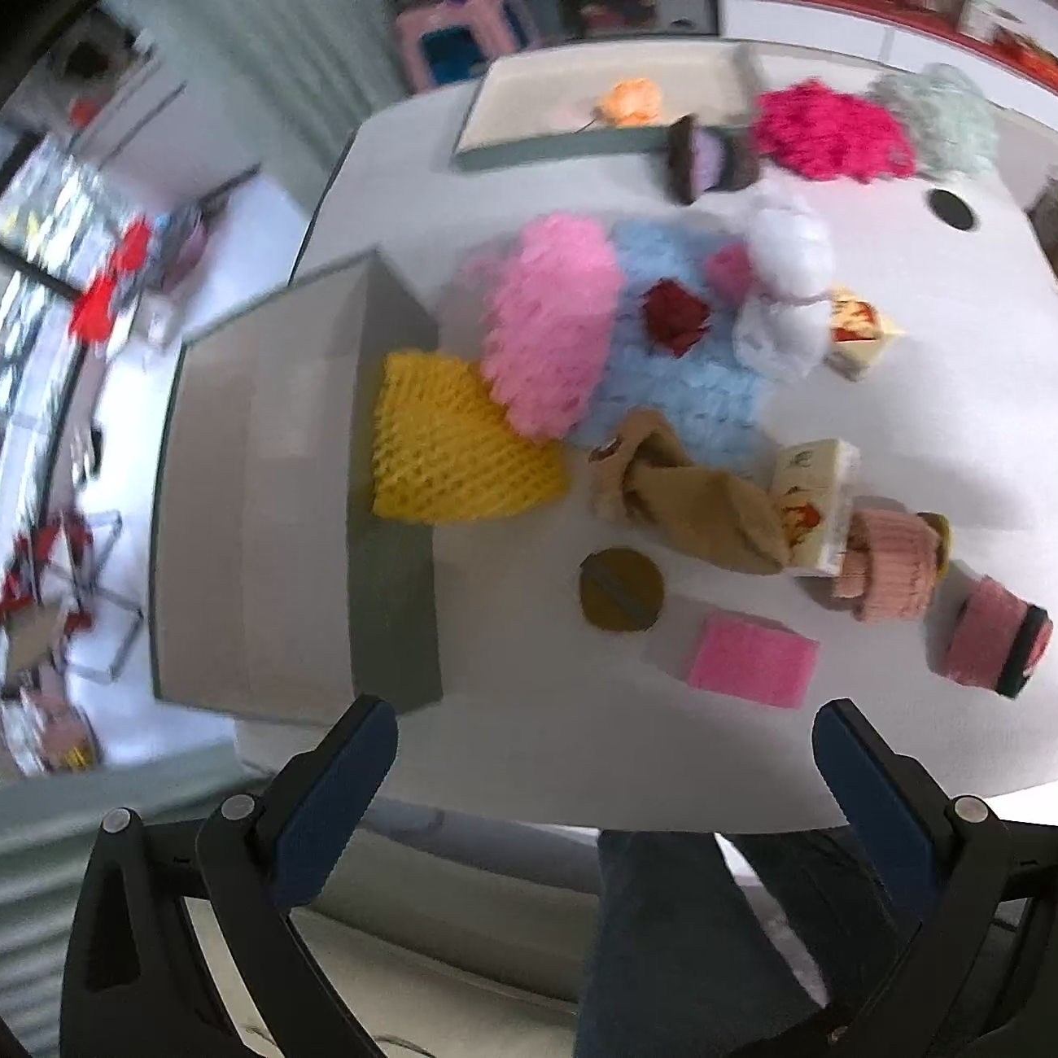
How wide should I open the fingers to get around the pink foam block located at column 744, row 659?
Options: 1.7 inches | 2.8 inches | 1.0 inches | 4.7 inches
1.7 inches
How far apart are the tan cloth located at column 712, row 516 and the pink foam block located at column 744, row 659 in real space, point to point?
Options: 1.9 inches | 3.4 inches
3.4 inches
